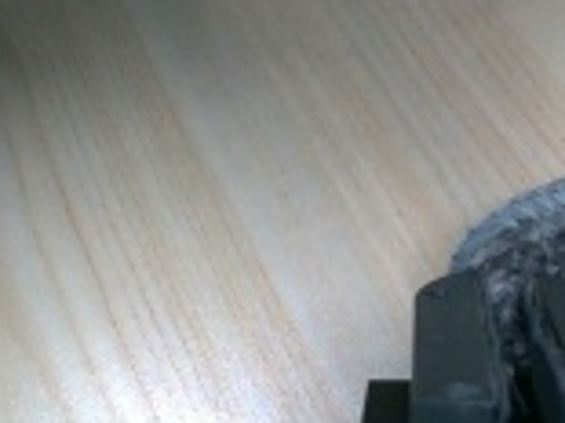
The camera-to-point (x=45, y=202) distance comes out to 13.8 centimeters.
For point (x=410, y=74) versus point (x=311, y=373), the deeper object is point (x=410, y=74).
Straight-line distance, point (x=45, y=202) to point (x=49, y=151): 1.0 centimeters.
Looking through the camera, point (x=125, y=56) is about 14.9 centimeters away.
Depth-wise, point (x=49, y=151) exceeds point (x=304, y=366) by 2.6 centimeters.
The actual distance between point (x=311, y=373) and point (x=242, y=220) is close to 2.8 centimeters.
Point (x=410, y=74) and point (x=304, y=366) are 5.5 centimeters apart.
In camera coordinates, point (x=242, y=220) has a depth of 13.0 centimeters.
